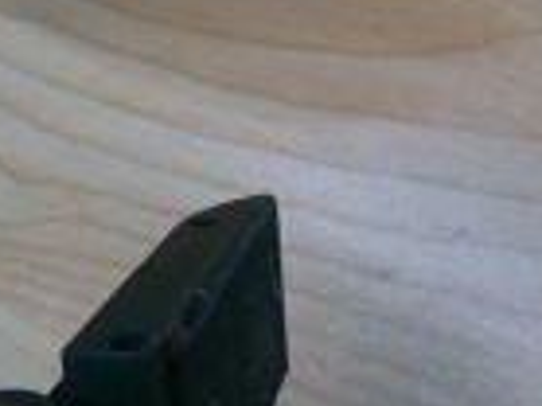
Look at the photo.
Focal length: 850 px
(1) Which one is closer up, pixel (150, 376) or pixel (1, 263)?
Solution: pixel (150, 376)
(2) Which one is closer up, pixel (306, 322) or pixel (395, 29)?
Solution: pixel (306, 322)
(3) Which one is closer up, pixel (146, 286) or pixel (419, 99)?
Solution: pixel (146, 286)
